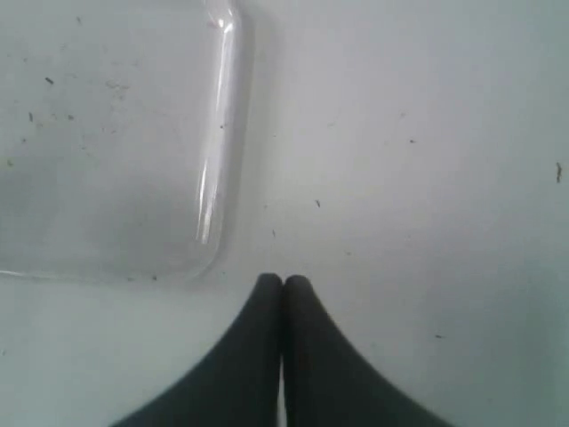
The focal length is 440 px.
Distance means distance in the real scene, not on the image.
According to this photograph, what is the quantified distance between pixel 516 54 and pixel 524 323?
0.18 meters

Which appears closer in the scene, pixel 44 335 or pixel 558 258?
pixel 44 335

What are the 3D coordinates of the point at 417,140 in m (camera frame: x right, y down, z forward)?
(0.090, -0.037, 0.296)

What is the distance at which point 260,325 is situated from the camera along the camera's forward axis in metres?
0.09

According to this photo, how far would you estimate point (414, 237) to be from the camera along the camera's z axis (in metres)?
0.28

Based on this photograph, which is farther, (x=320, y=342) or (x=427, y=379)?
(x=427, y=379)

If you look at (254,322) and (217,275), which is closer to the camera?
(254,322)

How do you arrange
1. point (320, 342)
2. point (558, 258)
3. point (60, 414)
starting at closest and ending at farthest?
point (320, 342)
point (60, 414)
point (558, 258)

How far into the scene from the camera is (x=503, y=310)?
282mm

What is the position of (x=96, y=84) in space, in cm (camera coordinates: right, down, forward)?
(-11.9, -7.1, 28.2)

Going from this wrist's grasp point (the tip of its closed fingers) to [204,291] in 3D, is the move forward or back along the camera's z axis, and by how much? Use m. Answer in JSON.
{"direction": "forward", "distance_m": 0.148}

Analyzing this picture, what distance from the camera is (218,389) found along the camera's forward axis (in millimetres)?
67

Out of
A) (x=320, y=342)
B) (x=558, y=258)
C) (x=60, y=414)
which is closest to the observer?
(x=320, y=342)

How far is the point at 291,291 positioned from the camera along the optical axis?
0.11 m

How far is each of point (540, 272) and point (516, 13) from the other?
0.18 m

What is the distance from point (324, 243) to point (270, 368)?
8.03 inches

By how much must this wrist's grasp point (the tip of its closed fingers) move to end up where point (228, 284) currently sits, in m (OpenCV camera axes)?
(-0.034, 0.023, 0.150)

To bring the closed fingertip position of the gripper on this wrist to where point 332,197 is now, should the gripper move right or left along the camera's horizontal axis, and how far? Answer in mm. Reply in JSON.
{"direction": "right", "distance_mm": 33}

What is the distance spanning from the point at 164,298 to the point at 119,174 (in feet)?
0.27

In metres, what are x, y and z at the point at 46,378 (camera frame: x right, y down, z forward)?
(-0.136, 0.105, 0.254)

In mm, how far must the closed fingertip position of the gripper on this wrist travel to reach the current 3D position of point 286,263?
156

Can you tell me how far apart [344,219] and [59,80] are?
0.20 m

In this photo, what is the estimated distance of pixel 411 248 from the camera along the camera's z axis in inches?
11.16

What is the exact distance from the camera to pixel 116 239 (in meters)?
0.27

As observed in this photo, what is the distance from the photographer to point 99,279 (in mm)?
264

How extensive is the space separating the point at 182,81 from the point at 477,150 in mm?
202

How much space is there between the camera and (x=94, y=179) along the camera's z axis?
10.75 inches
